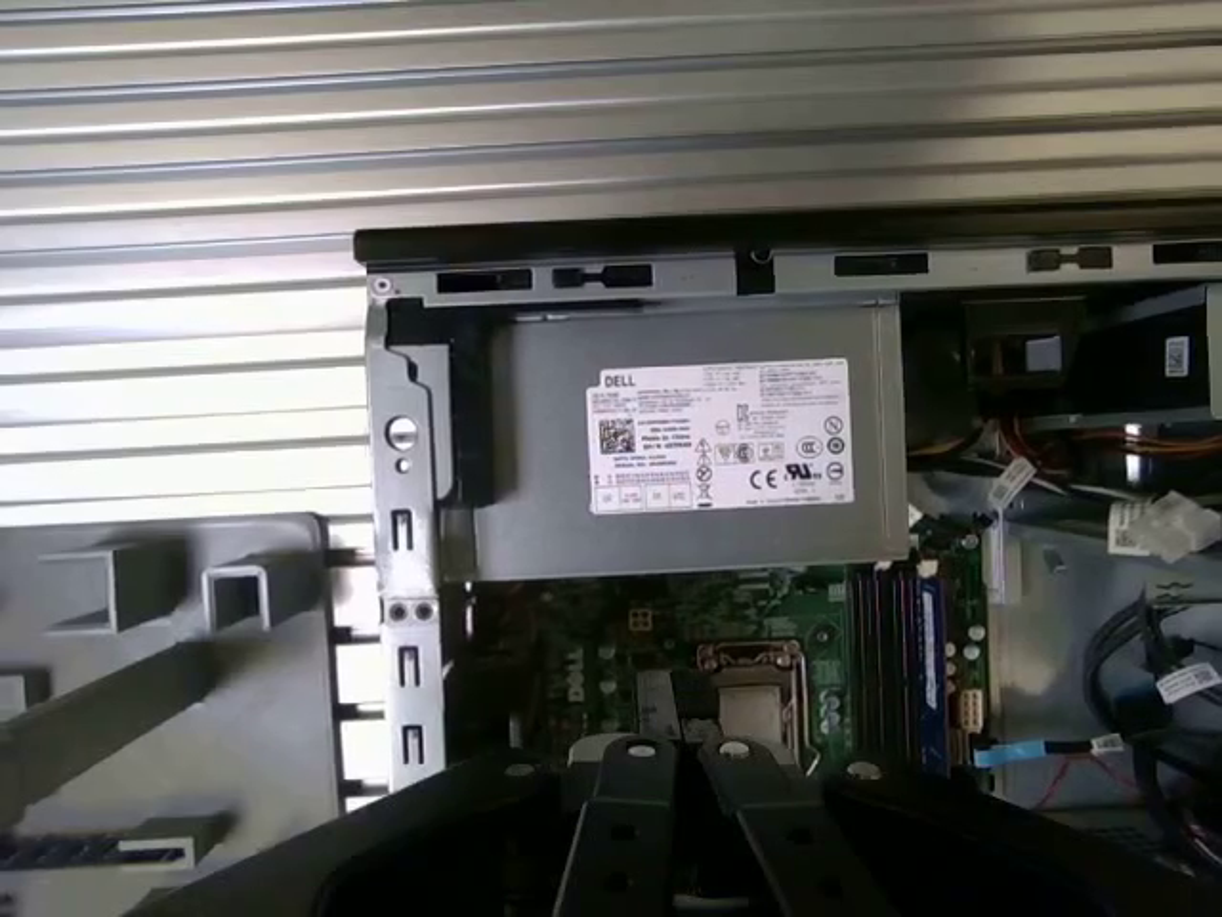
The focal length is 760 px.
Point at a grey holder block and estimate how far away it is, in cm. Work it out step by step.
Pixel: (270, 587)
Opposite edges: (203, 596), (321, 587)
Size in pixels = √((321 - 203)² + (596 - 587)²) = 118 px
True size ≈ 5.5 cm
Depth = focal length × true size / size in pixels = 760 × 5.5 / 118 = 35.4 cm
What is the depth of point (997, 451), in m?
0.36
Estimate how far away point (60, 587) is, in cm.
37.3
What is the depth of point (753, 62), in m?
0.37
